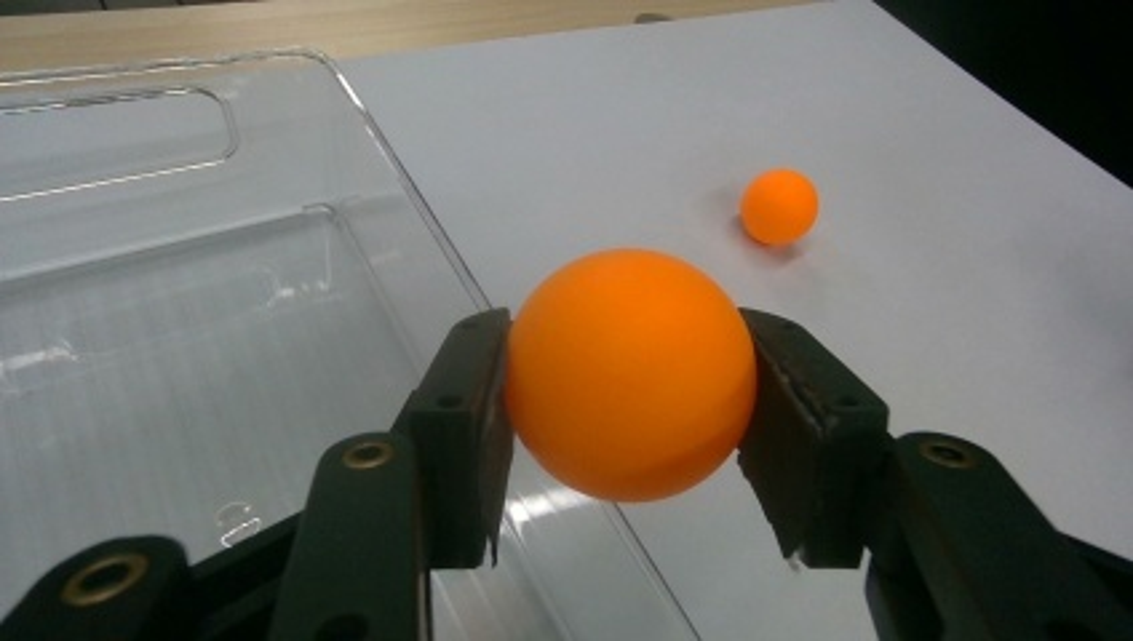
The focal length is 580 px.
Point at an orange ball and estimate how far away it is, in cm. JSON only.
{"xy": [631, 351], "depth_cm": 7.0}
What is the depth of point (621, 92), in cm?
37.5
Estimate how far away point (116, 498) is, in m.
0.18
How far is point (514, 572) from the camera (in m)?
0.19
